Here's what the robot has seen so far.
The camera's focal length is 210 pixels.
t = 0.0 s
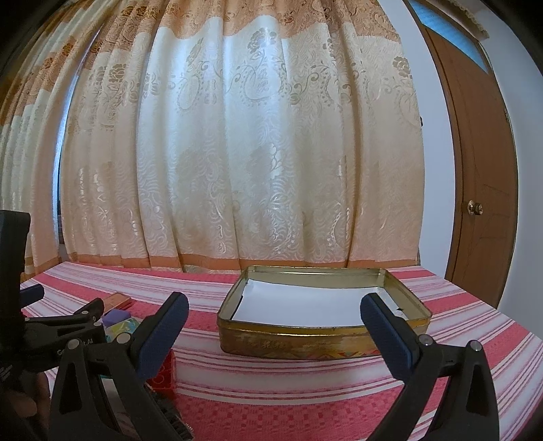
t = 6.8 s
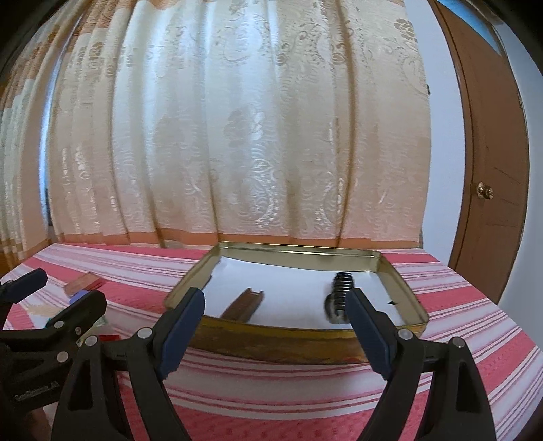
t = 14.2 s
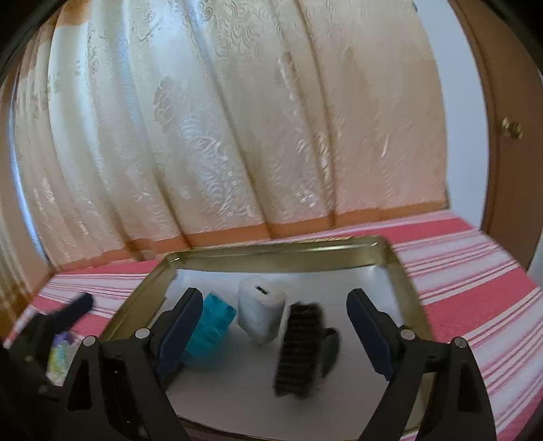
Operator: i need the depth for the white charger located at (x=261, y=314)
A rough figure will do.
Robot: 14 centimetres.
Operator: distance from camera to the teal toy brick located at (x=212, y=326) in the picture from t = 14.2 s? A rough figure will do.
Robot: 15 centimetres.
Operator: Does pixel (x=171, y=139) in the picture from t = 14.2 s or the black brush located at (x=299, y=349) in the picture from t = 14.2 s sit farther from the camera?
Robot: Pixel (x=171, y=139) in the picture from t = 14.2 s.
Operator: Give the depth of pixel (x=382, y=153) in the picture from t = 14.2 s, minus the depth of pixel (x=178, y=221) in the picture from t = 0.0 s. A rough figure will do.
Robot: -21 centimetres.
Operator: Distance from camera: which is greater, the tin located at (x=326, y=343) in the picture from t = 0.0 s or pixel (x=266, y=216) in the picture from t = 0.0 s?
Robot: Pixel (x=266, y=216) in the picture from t = 0.0 s.
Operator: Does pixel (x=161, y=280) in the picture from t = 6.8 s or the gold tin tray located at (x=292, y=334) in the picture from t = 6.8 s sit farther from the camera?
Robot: Pixel (x=161, y=280) in the picture from t = 6.8 s.
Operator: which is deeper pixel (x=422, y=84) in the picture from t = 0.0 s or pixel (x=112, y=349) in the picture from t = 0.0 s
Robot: Pixel (x=422, y=84) in the picture from t = 0.0 s.
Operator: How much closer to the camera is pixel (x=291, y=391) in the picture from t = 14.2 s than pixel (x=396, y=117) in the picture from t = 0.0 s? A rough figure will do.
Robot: 31 centimetres.
